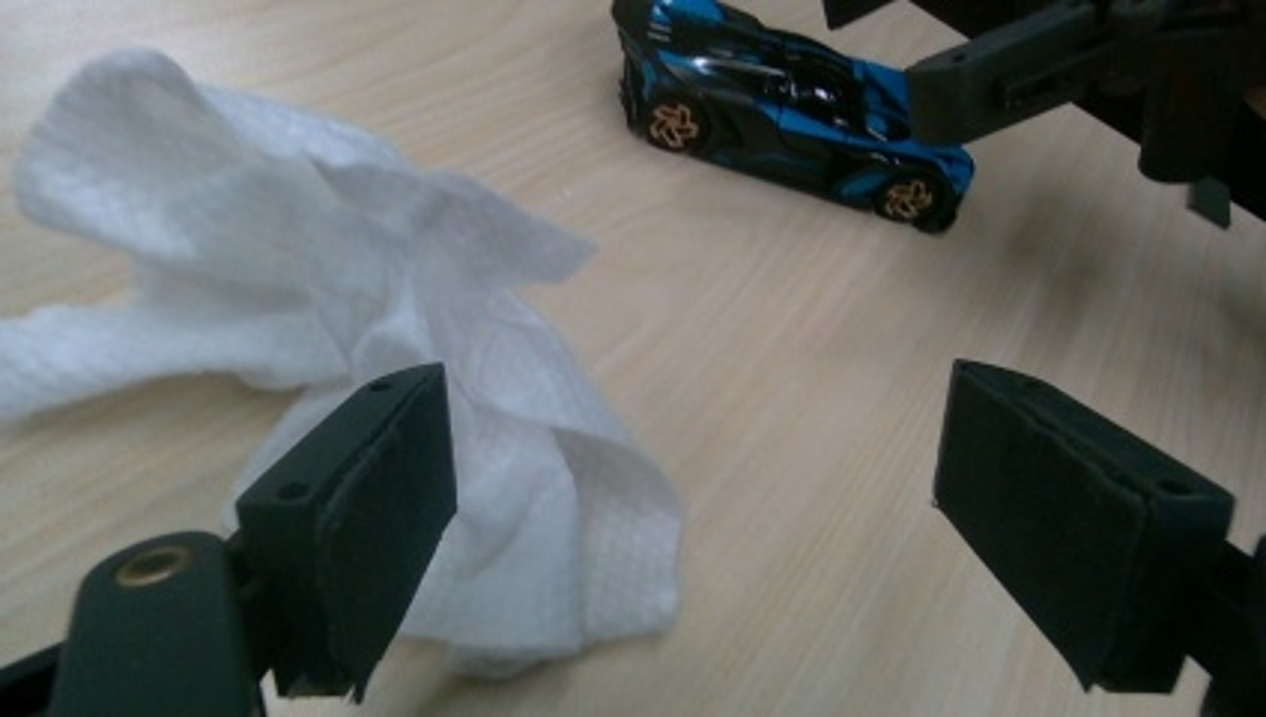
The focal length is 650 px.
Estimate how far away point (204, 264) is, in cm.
12.1
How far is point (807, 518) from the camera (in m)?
0.163
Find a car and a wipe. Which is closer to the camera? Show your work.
Car: pixel (744, 97), depth ≈ 21.7 cm
Wipe: pixel (332, 264), depth ≈ 11.6 cm
Compare the depths: 11.6 < 21.7
Closer to the camera: wipe
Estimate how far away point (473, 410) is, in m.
0.132
